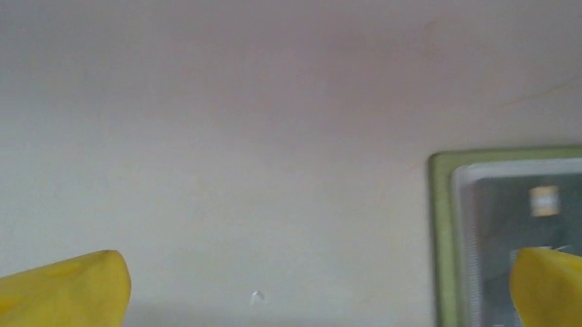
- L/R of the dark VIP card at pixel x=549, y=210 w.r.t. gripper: right
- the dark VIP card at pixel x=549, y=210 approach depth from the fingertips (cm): 5.3
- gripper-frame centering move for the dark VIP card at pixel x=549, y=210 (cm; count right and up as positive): [9.2, -2.4]
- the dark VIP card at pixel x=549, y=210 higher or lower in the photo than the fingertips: higher
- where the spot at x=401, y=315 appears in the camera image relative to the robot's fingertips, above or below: below
